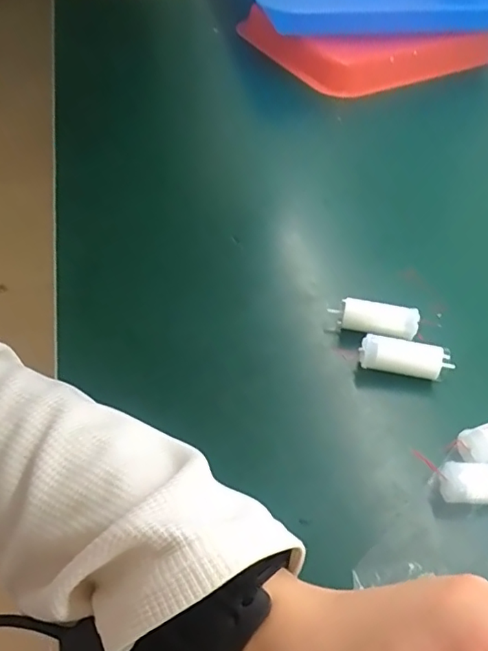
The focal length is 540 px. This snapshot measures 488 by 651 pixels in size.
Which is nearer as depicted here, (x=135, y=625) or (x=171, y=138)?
(x=135, y=625)

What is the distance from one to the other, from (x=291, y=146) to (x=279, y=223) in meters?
0.229

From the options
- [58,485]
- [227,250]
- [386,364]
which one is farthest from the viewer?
[227,250]

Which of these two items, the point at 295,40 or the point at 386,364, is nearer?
the point at 386,364

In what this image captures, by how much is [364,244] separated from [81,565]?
97.2 cm

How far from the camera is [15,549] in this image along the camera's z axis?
0.222m

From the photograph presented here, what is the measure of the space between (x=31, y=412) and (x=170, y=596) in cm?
11.0

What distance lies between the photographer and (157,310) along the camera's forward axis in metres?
1.393

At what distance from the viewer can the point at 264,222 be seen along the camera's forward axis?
3.795 ft

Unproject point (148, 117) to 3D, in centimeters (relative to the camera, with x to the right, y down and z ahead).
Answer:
(-14.9, -32.3, 90.1)

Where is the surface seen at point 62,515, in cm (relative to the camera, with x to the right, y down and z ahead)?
(-7.1, 7.4, 20.8)

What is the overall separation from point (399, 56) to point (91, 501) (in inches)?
24.28

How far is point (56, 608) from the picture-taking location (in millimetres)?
193

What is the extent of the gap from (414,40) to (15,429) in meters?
0.643

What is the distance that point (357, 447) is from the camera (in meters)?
0.306

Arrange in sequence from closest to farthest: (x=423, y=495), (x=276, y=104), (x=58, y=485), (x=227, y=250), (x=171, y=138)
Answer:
(x=58, y=485) → (x=423, y=495) → (x=276, y=104) → (x=171, y=138) → (x=227, y=250)

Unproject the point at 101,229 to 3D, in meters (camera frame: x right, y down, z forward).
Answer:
(-0.287, -0.190, 1.142)

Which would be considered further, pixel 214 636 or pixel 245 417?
pixel 245 417

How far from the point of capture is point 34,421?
23.5 centimetres

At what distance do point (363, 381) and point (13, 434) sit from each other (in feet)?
0.684

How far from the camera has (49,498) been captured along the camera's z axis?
8.34 inches

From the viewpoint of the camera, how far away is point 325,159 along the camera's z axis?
887 mm

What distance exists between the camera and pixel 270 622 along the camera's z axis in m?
0.165
